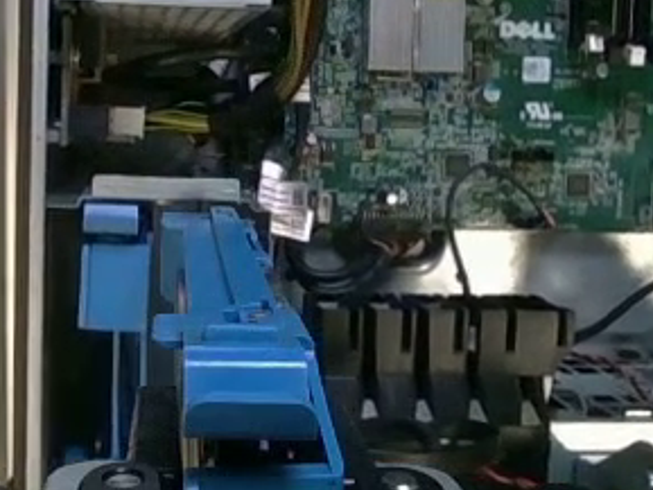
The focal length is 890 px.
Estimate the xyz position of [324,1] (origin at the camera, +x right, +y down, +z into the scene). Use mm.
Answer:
(-1, -90, 326)

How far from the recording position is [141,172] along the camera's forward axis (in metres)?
0.33

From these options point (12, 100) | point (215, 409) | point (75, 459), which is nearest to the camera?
point (215, 409)

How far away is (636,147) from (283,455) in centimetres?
36.0

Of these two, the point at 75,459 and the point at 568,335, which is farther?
the point at 568,335

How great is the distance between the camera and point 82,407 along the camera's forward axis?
0.30m

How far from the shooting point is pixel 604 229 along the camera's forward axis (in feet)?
1.47

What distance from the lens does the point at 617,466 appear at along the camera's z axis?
0.34 metres

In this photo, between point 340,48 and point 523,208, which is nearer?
point 340,48

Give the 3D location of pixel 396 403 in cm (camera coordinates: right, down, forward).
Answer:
(2.5, 5.9, 35.4)

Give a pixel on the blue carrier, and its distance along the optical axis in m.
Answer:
[238,369], 0.129 m

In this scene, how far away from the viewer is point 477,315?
1.187ft

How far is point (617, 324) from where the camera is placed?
46.5 cm

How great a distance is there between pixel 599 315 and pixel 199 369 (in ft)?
1.21

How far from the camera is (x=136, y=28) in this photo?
305mm

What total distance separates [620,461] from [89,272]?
0.643 feet

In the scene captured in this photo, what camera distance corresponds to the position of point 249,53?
0.32 meters

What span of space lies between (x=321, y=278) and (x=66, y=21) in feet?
0.61
